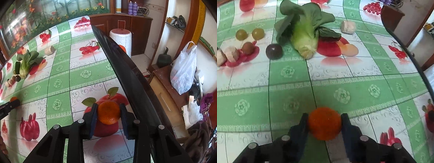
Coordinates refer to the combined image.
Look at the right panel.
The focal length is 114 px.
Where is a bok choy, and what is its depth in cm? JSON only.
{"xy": [303, 27], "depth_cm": 15.7}
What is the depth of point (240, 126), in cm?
10.4
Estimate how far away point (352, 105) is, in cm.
14.9
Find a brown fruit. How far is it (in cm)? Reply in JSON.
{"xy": [248, 48], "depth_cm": 15.2}
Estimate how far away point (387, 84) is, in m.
0.184
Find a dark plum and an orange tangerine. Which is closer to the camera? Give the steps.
Dark plum: at (274, 51), depth: about 15.3 cm
Orange tangerine: at (324, 123), depth: about 10.0 cm
Comparison: 10.0 < 15.3
Closer to the camera: orange tangerine
